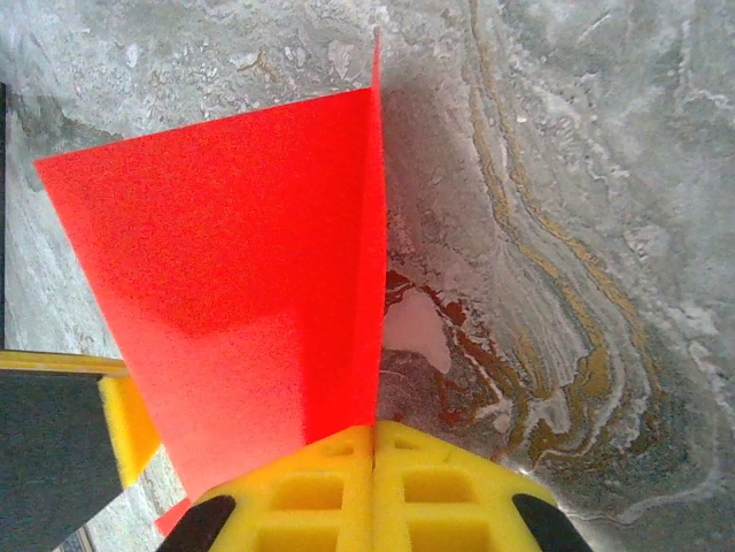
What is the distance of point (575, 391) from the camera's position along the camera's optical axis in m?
0.089

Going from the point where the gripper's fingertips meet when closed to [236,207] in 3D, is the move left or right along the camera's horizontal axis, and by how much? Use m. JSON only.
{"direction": "left", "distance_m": 0.032}

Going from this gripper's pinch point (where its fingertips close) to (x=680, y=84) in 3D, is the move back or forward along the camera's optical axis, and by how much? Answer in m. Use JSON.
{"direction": "back", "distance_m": 0.018}

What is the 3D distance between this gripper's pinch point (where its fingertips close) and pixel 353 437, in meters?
0.012

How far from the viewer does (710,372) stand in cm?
7.5

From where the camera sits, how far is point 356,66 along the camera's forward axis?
118 mm

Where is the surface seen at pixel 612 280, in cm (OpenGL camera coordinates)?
(4.6, -0.1, -8.4)

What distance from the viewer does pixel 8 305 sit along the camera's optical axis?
33.4cm

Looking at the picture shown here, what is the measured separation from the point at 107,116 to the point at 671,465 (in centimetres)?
24.9

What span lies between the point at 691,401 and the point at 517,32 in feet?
0.255

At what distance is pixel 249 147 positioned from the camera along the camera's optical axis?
0.102 meters

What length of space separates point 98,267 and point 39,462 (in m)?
0.055

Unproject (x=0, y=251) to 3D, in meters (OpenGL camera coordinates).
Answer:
(-0.276, 0.019, -0.332)

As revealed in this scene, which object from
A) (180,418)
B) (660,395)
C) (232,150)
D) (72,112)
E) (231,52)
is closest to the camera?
(660,395)

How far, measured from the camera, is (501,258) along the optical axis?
0.097 metres

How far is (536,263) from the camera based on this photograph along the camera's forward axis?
92 millimetres

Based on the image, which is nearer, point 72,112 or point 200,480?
point 200,480

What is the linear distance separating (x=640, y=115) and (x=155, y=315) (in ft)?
0.379

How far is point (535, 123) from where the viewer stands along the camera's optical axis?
0.298 feet

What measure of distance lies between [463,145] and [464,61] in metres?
0.018

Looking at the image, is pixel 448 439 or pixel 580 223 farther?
pixel 448 439

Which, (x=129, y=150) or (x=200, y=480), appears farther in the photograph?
(x=200, y=480)

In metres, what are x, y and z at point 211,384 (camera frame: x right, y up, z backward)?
(-0.042, -0.029, -0.119)

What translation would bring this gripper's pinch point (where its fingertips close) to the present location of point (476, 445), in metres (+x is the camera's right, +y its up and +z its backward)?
(0.024, -0.003, -0.010)

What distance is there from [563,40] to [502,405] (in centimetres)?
7.6

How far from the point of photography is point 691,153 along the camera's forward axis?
7.5 cm

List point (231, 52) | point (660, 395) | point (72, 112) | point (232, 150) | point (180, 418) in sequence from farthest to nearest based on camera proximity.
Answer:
point (72, 112)
point (231, 52)
point (180, 418)
point (232, 150)
point (660, 395)
